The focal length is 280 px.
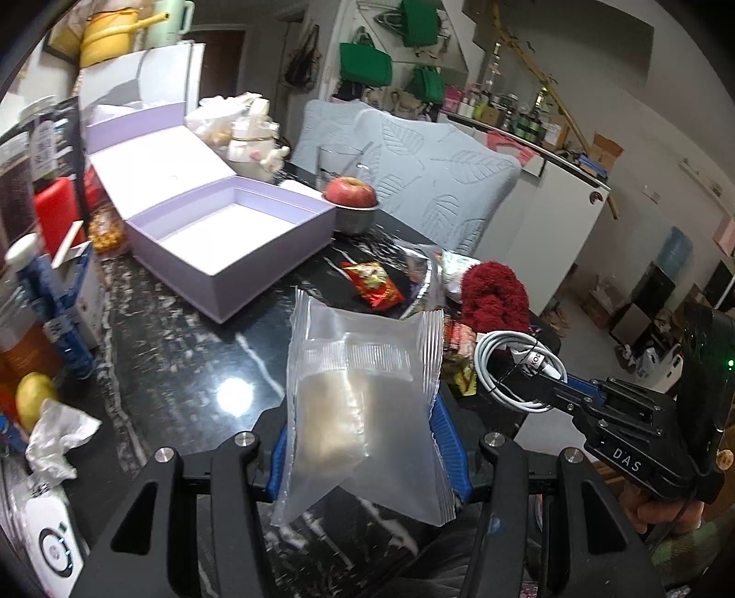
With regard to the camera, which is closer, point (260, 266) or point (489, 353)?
point (489, 353)

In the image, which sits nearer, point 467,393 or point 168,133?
point 467,393

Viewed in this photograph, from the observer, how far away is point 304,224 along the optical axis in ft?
1.074

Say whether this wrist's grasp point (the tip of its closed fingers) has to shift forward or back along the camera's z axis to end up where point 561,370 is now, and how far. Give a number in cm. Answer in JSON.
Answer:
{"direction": "forward", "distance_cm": 3.8}

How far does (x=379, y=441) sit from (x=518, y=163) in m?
0.604

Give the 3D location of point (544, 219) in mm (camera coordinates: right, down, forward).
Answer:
(1022, -521, 1320)

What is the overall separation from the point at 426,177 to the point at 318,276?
0.420 meters

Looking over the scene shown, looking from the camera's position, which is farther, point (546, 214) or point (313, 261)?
point (546, 214)

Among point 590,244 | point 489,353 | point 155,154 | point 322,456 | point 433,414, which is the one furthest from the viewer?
point 590,244

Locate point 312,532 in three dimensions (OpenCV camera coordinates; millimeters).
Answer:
(-36, 149, 144)

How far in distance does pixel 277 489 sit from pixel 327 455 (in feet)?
0.069

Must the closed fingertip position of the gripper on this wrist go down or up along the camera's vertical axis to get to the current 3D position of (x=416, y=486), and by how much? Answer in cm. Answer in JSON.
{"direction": "down", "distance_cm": 2.7}

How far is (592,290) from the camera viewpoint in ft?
6.199

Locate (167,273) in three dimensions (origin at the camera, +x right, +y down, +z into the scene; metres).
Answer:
(-0.230, -0.044, 0.266)

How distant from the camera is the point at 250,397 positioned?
21.2cm

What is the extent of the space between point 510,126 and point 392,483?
1.920 metres

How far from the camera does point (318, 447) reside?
3.22 inches

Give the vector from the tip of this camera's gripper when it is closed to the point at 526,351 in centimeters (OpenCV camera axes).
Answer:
(11.7, -0.5, 5.0)

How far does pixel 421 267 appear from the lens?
316 millimetres

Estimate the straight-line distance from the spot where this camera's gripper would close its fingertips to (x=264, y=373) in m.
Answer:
0.137

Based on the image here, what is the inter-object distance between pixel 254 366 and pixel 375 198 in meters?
0.302

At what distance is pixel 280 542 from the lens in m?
0.133

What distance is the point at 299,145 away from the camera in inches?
39.62

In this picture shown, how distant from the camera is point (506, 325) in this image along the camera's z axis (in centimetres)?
26.5

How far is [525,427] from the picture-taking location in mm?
1038

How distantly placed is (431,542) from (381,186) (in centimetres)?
69.8

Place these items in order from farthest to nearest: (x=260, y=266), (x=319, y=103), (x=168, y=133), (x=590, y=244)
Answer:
1. (x=590, y=244)
2. (x=319, y=103)
3. (x=168, y=133)
4. (x=260, y=266)
